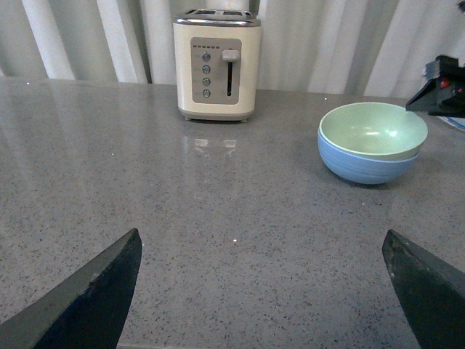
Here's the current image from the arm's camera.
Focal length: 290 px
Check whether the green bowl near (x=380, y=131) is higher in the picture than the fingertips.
Yes.
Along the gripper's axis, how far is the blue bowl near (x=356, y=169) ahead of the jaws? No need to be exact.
~254 mm.
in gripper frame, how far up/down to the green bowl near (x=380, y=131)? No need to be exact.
93 mm down.
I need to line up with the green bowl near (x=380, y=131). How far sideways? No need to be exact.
225 mm to the right.
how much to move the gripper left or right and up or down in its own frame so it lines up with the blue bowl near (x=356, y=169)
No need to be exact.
153 mm to the right and 108 mm down.
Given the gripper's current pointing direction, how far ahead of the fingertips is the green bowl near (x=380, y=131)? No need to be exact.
~354 mm.
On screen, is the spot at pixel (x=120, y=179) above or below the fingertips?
Above.
